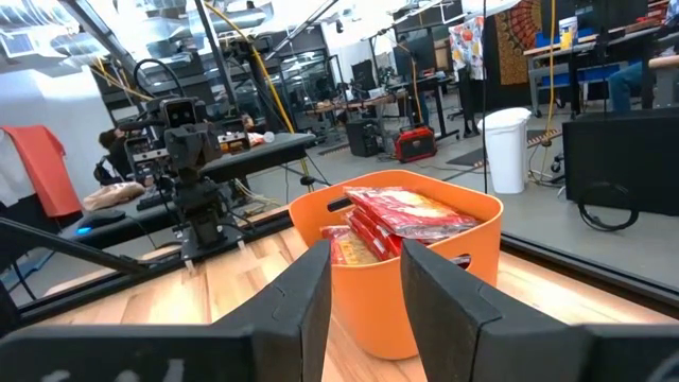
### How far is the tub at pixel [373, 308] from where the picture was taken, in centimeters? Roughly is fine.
30

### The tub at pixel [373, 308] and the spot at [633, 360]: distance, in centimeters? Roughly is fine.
28

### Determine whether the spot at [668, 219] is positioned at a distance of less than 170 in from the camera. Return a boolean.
True

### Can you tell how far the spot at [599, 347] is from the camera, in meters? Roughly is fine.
0.03

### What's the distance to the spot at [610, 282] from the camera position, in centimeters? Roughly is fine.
34

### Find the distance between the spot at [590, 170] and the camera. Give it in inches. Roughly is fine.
80

